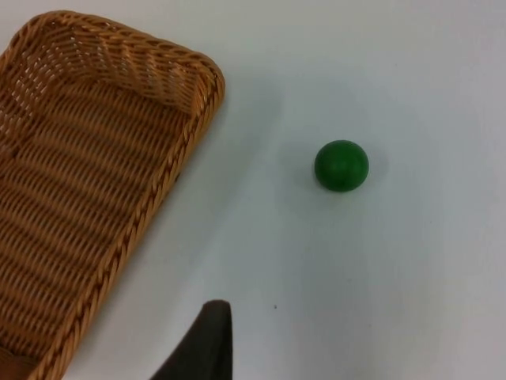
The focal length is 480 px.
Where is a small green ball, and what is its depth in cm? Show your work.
Location: (341, 165)
Opposite edges: (314, 166), (368, 166)
Size in the image = 368 - 314 = 54 px
Actual size ≈ 4.3 cm
Distance from the camera = focal length × actual size / size in the image = 480 × 4.3 / 54 = 38.2 cm
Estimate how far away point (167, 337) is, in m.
0.37
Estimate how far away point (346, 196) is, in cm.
40.7
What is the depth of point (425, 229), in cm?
39.4
